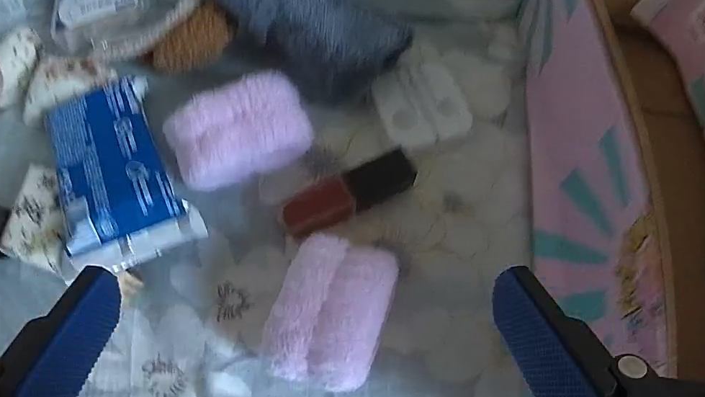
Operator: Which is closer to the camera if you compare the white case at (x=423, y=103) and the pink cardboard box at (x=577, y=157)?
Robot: The pink cardboard box
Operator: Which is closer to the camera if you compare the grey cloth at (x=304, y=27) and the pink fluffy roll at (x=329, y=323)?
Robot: The pink fluffy roll
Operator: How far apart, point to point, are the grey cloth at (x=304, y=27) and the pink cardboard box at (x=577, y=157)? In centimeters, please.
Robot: ~16.9 cm
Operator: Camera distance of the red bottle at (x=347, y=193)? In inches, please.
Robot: ~9.5 in
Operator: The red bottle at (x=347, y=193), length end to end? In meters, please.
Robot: ~0.080 m
